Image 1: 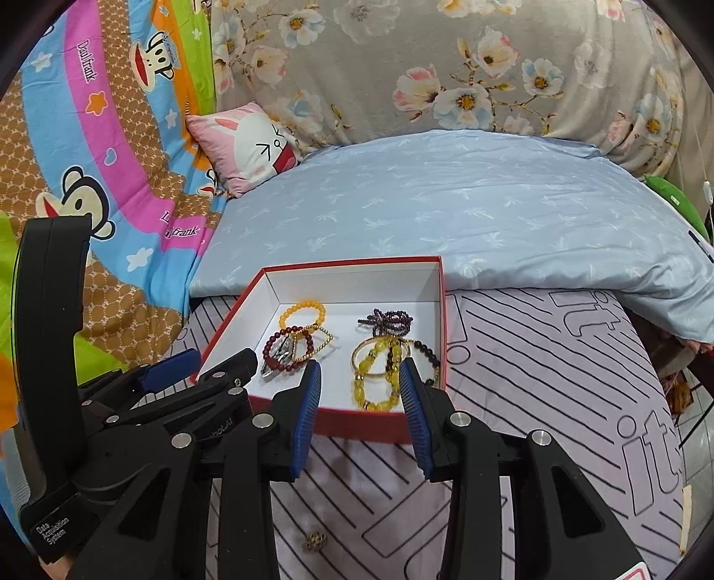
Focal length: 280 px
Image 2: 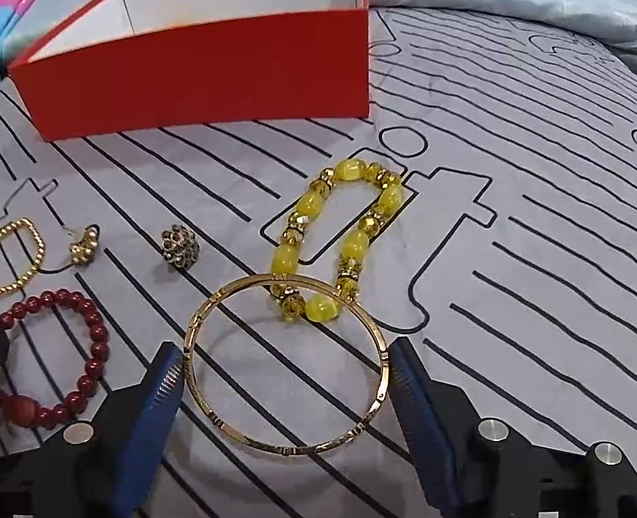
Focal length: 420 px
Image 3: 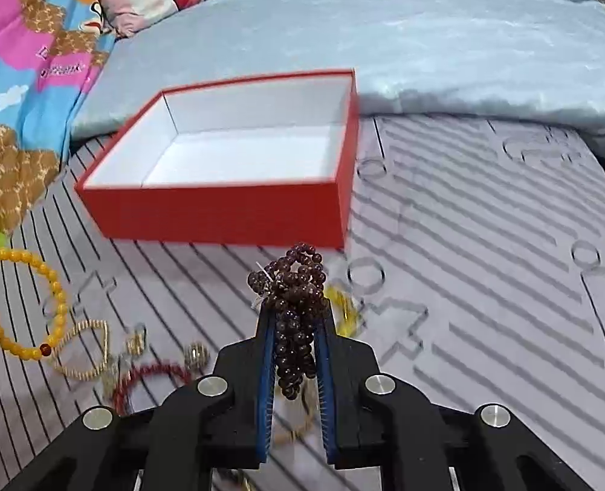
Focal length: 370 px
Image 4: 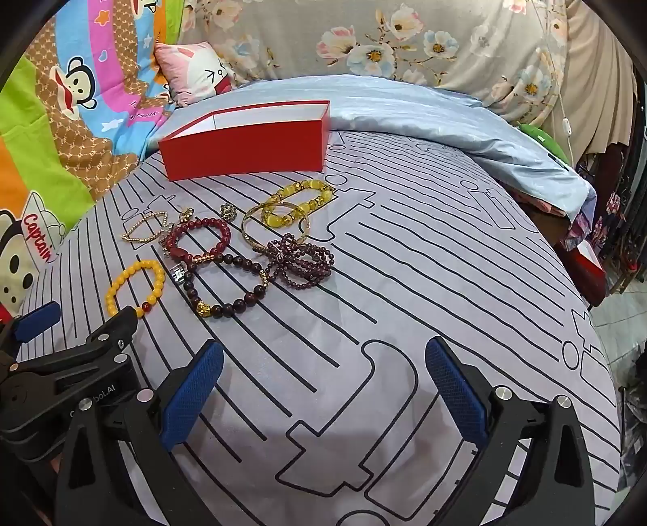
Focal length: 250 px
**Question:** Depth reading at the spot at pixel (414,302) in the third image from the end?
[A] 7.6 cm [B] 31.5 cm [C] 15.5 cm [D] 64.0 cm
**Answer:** [C] 15.5 cm

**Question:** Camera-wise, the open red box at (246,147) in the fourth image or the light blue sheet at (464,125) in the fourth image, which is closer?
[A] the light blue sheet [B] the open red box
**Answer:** [B] the open red box

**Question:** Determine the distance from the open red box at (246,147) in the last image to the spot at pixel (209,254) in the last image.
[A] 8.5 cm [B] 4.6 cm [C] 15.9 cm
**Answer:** [C] 15.9 cm

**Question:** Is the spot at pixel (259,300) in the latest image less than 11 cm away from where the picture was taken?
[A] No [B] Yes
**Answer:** [A] No

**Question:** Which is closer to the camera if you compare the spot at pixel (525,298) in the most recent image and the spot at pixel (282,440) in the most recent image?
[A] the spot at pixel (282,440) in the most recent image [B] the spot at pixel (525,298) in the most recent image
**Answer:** [A] the spot at pixel (282,440) in the most recent image

